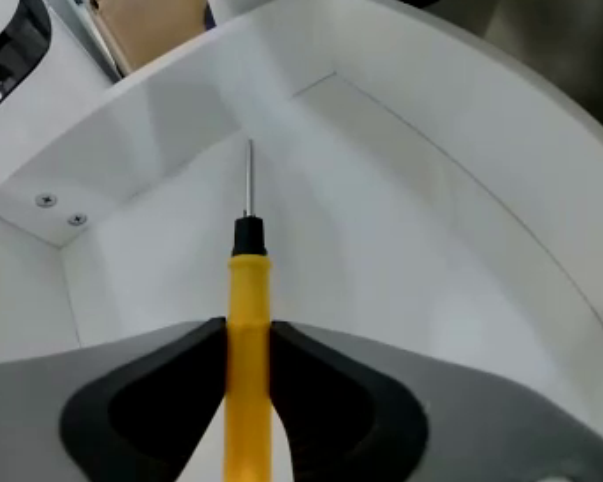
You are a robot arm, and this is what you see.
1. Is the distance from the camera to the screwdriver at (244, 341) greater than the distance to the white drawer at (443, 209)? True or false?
False.
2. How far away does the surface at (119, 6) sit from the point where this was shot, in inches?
I'd estimate 6.0 inches.
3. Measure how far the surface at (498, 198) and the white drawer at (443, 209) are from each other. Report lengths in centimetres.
~3.9 centimetres
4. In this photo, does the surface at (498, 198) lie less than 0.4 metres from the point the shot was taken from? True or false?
True.
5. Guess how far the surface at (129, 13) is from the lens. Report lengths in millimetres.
It's about 164 millimetres away.
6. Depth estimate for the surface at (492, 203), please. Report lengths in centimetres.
About 15.1 centimetres.
